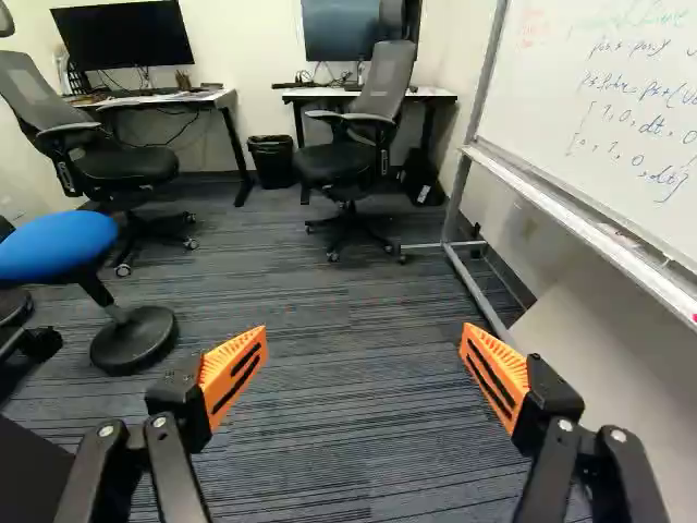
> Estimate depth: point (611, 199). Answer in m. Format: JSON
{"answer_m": 0.59}
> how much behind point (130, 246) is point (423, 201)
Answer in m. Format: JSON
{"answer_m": 0.53}
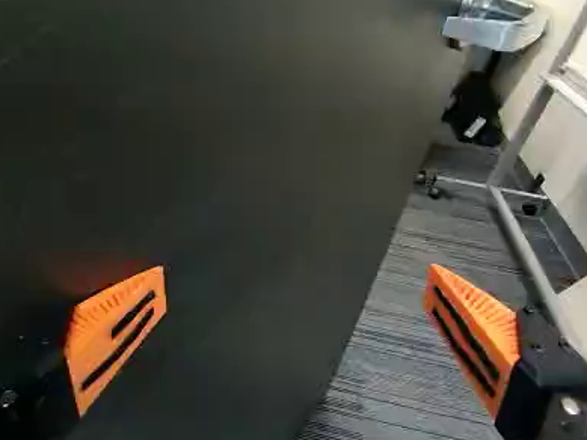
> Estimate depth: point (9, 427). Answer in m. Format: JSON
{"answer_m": 0.10}
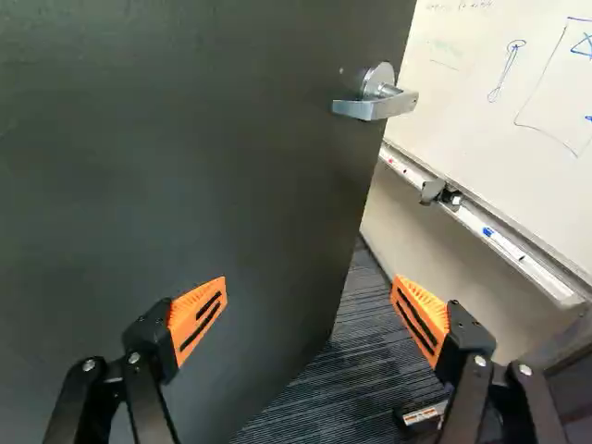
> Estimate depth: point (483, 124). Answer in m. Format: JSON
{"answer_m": 0.62}
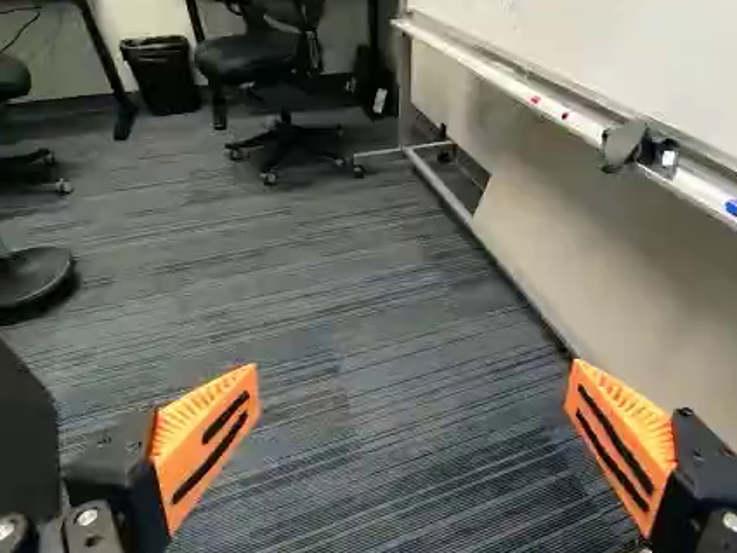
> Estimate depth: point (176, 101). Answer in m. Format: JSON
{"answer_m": 2.80}
